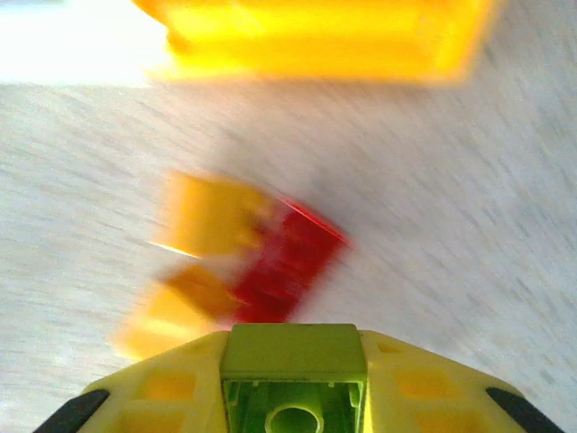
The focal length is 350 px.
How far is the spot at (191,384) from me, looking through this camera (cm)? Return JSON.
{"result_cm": 6.8}
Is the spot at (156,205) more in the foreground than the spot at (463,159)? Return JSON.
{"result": false}
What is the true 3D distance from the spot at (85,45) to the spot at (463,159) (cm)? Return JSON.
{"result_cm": 18.6}
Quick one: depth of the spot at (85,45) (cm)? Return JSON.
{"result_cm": 17.1}
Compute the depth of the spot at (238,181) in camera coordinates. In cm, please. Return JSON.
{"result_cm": 16.8}
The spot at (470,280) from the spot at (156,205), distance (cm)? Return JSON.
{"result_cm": 15.3}
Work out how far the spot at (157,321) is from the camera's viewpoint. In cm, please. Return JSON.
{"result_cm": 15.0}
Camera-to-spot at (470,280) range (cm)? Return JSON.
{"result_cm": 15.7}
